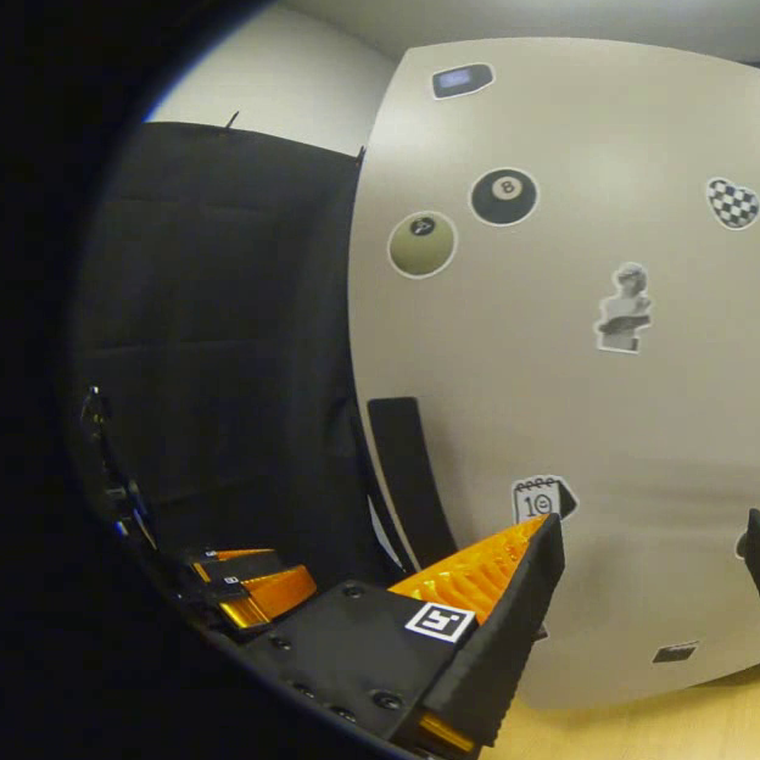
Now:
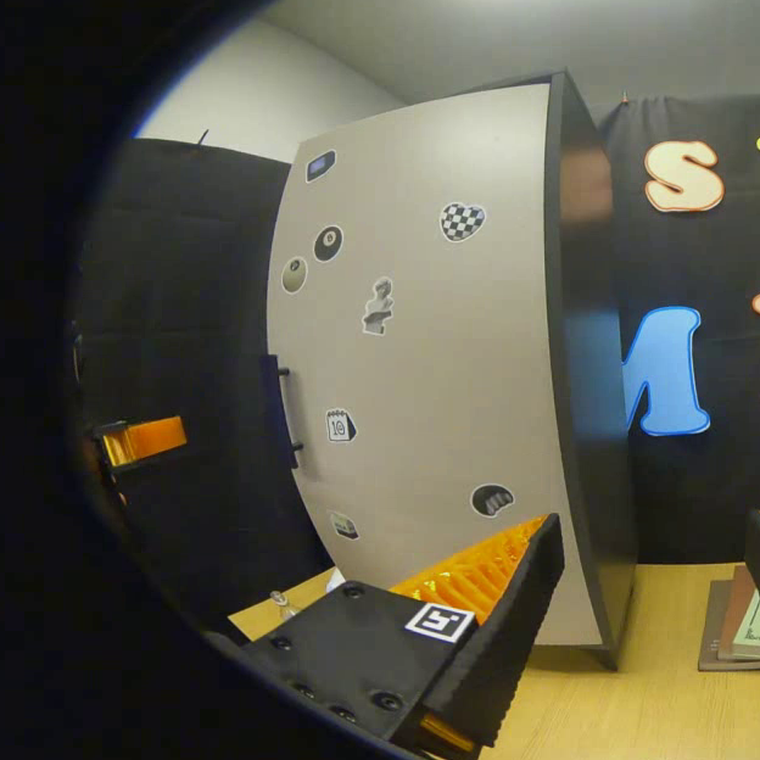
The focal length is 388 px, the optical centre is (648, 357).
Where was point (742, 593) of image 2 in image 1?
out of view
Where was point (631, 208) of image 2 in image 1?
hidden
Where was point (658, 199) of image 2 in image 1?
out of view
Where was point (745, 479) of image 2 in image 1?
out of view
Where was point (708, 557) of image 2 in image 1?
out of view
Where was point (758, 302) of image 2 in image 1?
out of view
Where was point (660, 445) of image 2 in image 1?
out of view
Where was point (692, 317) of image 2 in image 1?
out of view
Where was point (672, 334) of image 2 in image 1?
out of view
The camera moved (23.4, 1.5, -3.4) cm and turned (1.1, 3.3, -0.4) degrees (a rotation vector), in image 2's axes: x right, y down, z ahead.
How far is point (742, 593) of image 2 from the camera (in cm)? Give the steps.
Same point in image 1: out of view, so can't triangulate
Depth by eye ≈ 55.1 cm
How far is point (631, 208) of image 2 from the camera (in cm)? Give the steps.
Same point in image 1: hidden, so can't triangulate
Depth by eye ≈ 84.4 cm
